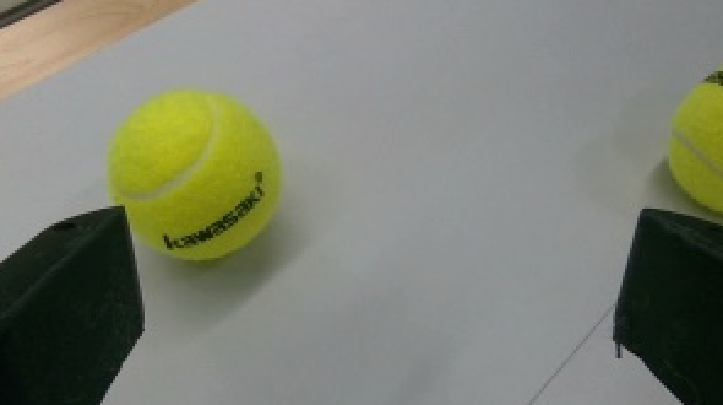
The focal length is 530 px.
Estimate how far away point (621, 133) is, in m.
0.27
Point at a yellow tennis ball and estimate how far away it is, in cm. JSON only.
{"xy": [192, 158], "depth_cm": 18.1}
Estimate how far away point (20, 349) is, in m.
0.06
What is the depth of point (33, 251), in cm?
7.7
